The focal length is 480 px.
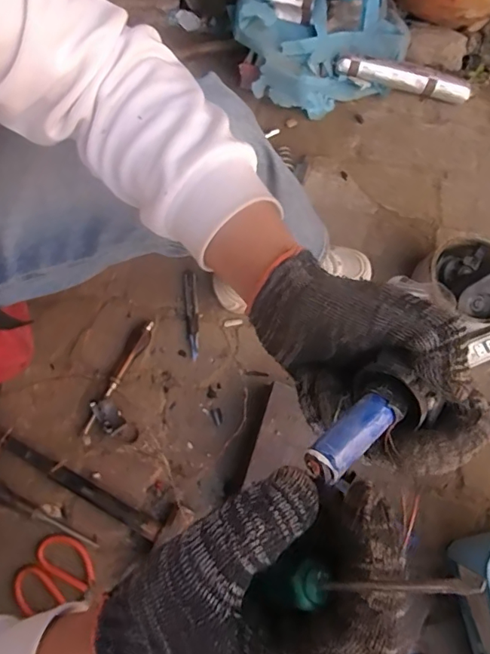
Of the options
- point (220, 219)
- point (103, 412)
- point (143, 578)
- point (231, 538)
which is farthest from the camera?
point (103, 412)

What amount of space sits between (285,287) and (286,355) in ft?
0.14

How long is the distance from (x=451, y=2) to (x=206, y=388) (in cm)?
87.0

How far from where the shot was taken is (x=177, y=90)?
0.30 m

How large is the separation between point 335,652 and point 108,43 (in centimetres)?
32.8

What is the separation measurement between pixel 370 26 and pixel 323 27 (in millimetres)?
102

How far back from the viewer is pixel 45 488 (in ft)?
2.48

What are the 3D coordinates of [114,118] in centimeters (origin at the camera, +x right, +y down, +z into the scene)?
(-8.7, -13.8, 30.3)

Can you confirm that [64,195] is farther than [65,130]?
Yes

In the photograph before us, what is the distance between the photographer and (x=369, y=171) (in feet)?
3.01

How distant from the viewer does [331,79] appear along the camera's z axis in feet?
2.97

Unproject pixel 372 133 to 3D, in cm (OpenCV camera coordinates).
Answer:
(25.5, -38.8, 94.2)

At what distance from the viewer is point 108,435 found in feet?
2.51

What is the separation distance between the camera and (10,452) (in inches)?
29.57

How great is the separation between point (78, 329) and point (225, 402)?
285mm

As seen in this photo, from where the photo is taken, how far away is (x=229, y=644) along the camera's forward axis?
18.2cm

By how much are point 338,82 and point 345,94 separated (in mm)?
30

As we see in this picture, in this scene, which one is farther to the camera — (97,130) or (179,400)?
(179,400)

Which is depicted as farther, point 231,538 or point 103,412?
point 103,412

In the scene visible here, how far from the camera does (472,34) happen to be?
3.281ft

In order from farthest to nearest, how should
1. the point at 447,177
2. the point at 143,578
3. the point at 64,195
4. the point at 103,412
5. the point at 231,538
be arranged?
the point at 447,177, the point at 103,412, the point at 64,195, the point at 143,578, the point at 231,538

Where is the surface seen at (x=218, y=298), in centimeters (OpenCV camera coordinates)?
(-4.7, -5.1, 81.7)

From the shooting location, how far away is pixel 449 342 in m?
0.21
